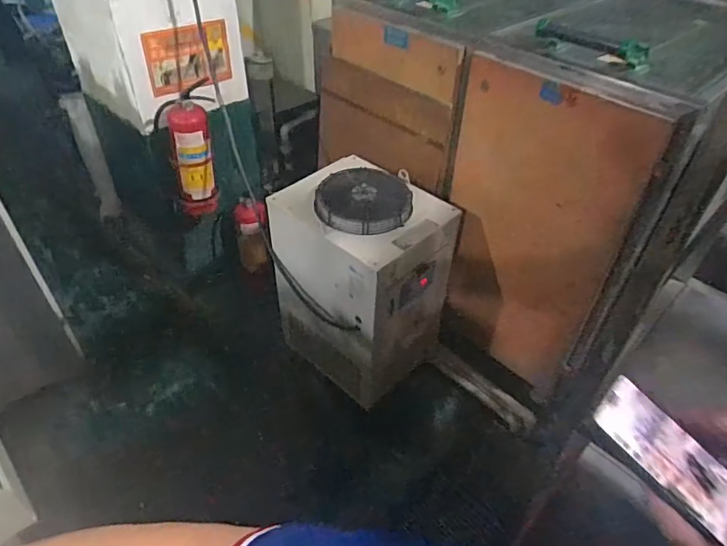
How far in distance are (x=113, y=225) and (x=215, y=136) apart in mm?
655

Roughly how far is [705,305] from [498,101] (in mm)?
641

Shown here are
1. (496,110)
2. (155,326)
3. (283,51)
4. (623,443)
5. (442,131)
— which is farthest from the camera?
(155,326)

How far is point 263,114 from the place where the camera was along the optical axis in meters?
2.071

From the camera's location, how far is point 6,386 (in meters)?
1.589

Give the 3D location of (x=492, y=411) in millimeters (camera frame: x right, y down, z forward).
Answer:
(410, 441, 1601)

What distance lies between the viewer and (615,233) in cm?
120.3

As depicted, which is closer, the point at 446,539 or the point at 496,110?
the point at 496,110

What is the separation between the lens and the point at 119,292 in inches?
79.88

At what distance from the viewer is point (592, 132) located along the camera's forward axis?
3.533ft

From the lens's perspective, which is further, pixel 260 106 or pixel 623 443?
pixel 260 106

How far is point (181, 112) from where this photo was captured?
4.927ft

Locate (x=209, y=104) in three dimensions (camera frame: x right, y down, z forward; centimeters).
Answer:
(-46.7, -51.1, 153.3)

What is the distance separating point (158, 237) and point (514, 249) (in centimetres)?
138.4

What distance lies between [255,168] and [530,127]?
1.050 meters

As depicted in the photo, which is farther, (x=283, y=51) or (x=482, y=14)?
(x=283, y=51)

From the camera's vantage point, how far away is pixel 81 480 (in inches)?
64.27

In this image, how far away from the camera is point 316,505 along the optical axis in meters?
1.614

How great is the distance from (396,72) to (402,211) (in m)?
0.394

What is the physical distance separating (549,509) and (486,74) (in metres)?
1.022

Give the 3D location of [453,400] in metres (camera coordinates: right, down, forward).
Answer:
(0.292, 0.410, 1.628)

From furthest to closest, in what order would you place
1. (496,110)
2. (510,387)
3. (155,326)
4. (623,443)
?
(155,326) → (510,387) → (496,110) → (623,443)

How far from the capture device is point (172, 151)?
159.8 centimetres
